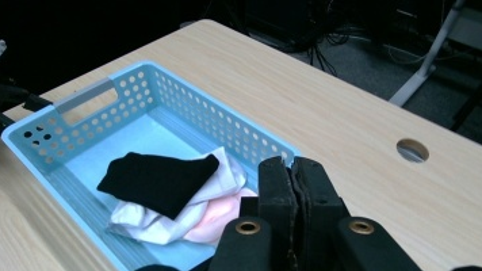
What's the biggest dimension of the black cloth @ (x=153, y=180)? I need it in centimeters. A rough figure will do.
~13 centimeters

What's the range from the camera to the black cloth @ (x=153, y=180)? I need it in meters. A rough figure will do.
~0.36 meters

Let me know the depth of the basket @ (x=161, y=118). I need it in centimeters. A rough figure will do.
~47 centimeters

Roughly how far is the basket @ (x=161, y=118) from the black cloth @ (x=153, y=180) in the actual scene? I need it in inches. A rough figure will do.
~6 inches

